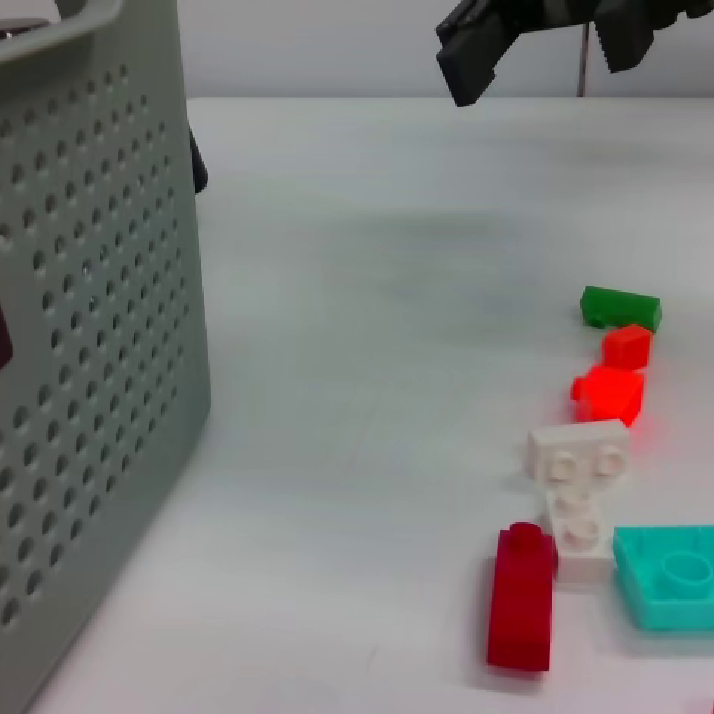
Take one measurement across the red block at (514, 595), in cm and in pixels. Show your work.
Actual size ≈ 1.5 cm
Edge pixels: (492, 594), (550, 598)
Size in the image = √((550 − 492)² + (598 − 594)²) = 58 px
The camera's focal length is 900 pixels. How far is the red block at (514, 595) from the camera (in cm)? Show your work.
Depth = focal length × actual size ÷ size in the image = 900 × 1.5 ÷ 58 = 23.3 cm
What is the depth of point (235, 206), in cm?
58.3
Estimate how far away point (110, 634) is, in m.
0.260
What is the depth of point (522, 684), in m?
0.234
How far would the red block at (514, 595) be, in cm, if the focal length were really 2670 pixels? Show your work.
Depth = focal length × actual size ÷ size in the image = 2670 × 1.5 ÷ 58 = 69.1 cm
